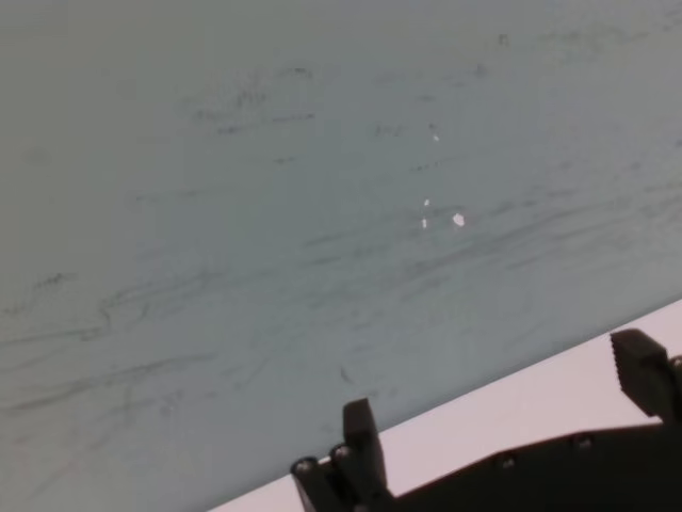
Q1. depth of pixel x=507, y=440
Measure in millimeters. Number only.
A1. 397

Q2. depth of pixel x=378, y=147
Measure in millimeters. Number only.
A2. 404

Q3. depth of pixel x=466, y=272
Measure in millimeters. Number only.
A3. 448

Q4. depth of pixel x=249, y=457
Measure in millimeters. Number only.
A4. 406

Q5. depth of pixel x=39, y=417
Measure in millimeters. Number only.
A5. 352

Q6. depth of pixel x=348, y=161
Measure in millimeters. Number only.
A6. 398

